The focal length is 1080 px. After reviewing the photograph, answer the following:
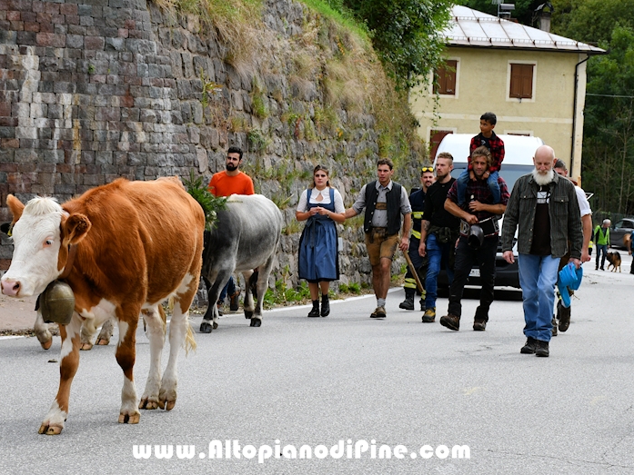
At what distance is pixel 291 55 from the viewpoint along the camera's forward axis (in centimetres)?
2269

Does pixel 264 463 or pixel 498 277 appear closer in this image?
pixel 264 463

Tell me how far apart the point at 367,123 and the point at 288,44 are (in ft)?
16.5

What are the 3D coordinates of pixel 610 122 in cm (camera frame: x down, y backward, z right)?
(-839, -7864, 2134)

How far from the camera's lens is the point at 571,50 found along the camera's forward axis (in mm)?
55081

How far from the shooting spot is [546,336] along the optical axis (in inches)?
437

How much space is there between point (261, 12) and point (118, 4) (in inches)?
192

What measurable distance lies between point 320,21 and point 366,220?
10.7m

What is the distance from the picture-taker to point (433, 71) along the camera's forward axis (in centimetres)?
3557

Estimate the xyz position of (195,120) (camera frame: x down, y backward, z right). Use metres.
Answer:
(-1.96, -18.00, -2.04)

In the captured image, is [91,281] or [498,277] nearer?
[91,281]

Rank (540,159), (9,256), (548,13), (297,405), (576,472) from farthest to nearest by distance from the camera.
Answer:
(548,13), (9,256), (540,159), (297,405), (576,472)

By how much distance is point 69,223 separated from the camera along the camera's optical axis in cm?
630

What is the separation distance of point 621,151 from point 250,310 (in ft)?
218

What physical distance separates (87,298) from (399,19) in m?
26.4

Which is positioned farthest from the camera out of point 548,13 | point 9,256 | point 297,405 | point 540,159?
point 548,13

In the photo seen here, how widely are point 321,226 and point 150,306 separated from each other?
8.61 meters

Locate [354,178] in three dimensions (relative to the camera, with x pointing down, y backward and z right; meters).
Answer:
(-1.41, -25.64, 0.89)

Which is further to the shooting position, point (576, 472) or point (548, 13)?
point (548, 13)

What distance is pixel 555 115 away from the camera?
5557 cm

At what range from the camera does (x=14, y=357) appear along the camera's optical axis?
9998 mm

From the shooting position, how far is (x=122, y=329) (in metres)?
6.79

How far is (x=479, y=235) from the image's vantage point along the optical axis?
13.2 m
